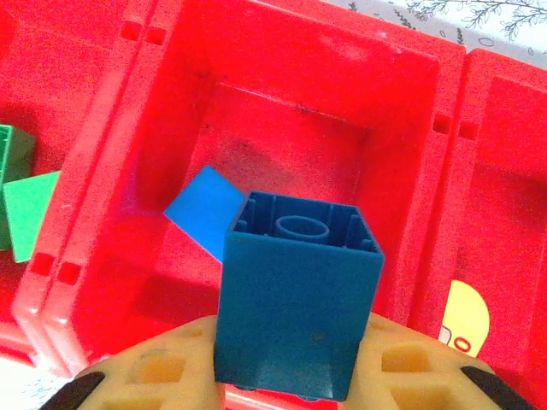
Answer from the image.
Which side, left or right, should the arm veer to avoid clipping the green brick at column 27, row 196?
=> right
If a second camera were placed far out along the first camera's view direction, facing back at it, which object would it see as closer, the blue lego at column 302, row 265 or the green brick at column 27, row 196?
=> the green brick
If the frame stays fixed, which way must the picture move to put the green brick at column 27, row 196 in the centre, right or left?
=> right
